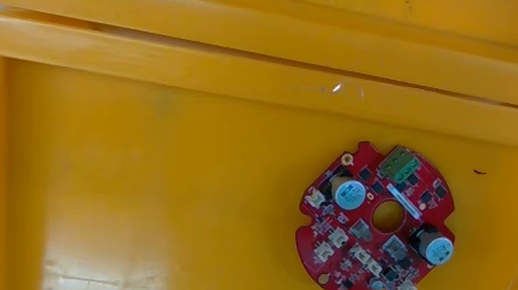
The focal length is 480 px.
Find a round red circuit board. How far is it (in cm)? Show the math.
Position in the image: (341, 244)
Edges: (318, 282), (434, 167)
Apparent size = √((434 - 318)² + (282 - 167)²) = 163 px
Physical size ≈ 9.0 cm
Depth = focal length · physical size / apparent size = 480 · 9.0 / 163 = 26.5 cm
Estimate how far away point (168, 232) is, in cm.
27.0
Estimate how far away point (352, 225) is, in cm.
26.0
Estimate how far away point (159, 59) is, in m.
0.172
